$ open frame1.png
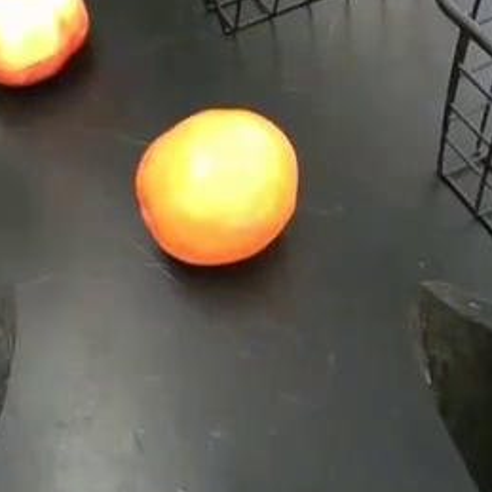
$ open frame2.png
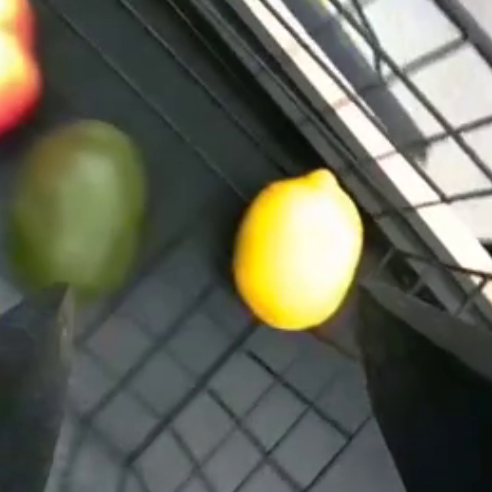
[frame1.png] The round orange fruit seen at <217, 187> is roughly 77 mm across.
